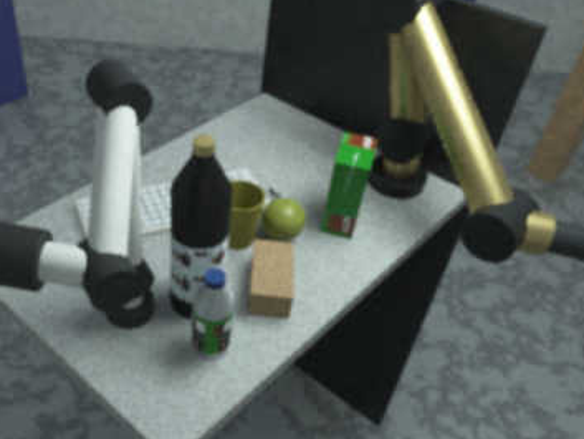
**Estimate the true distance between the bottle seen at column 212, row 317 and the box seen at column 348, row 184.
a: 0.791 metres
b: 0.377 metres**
b

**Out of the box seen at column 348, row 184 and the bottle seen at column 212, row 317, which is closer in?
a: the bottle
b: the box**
a

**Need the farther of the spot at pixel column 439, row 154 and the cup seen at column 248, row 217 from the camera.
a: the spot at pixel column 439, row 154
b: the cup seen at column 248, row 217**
a

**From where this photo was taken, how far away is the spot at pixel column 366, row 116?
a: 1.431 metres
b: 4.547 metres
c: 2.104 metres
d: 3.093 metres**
a

